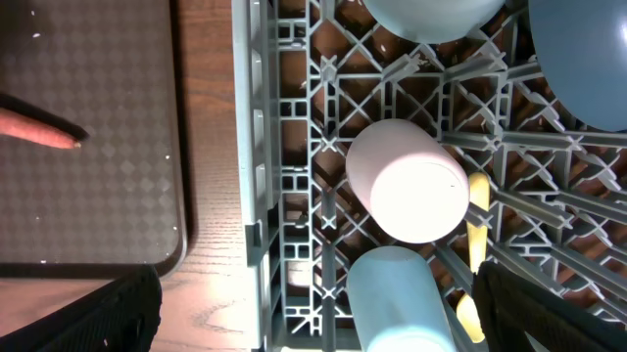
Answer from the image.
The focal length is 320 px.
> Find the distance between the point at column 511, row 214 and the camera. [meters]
0.299 m
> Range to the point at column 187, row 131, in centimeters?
30.6 cm
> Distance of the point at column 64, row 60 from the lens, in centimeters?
29.7 cm
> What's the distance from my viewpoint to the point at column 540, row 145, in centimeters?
22.7 cm
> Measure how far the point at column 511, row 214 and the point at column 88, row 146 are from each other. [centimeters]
41.5 cm
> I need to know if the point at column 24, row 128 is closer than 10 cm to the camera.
nope
